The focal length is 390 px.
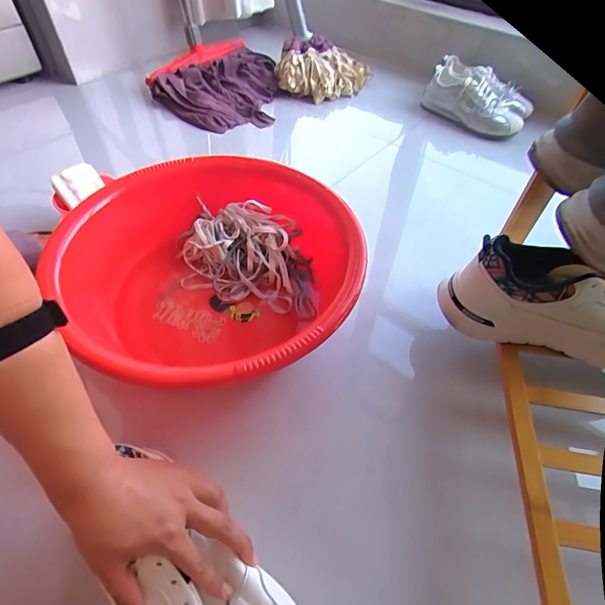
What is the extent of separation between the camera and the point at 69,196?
621 mm

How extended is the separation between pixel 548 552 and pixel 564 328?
230mm

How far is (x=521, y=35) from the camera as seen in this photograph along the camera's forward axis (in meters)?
0.987

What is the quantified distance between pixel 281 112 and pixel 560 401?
963mm

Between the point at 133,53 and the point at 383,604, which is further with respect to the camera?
the point at 133,53

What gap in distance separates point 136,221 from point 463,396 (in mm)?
524

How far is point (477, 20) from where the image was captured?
39.31 inches

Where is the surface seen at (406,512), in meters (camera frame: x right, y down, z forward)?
(0.113, 0.227, 0.421)

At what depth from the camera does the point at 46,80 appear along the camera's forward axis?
101.2 cm

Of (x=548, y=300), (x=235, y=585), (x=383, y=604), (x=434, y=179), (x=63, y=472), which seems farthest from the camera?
(x=434, y=179)

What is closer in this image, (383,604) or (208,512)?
(208,512)

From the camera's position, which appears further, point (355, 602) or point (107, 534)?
point (355, 602)

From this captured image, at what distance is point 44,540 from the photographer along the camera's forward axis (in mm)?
550

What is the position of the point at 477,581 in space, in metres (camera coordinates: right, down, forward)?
(0.170, 0.270, 0.376)

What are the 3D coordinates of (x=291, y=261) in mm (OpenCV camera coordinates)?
(-17, -62, 590)

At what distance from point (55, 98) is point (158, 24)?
1.149ft

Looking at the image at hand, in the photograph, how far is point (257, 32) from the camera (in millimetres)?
1249

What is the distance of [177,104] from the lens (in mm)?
937

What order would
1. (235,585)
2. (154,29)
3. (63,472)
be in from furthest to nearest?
(154,29)
(235,585)
(63,472)

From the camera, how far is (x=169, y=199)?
0.599m

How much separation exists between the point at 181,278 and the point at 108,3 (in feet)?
3.152

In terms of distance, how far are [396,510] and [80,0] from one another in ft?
4.824

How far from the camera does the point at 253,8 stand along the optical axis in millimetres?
1110
